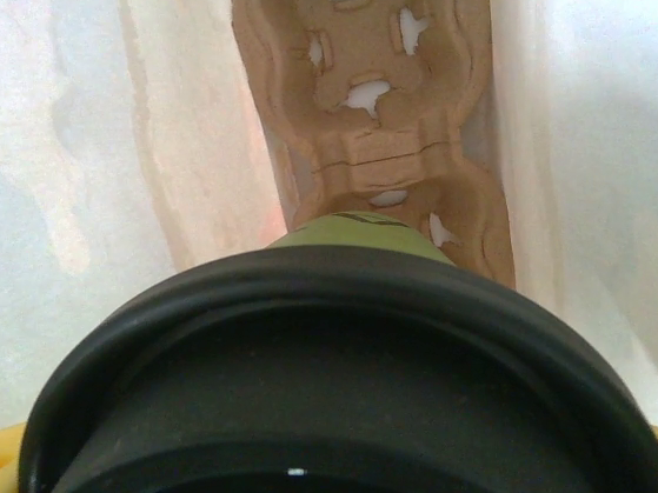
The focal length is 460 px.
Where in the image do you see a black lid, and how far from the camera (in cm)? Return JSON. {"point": [345, 380], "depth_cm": 5}
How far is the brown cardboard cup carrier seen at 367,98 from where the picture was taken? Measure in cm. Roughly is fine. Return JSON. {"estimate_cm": 15}
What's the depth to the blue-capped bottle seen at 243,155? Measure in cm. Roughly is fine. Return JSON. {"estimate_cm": null}
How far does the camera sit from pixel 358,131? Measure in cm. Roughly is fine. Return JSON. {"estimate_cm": 15}
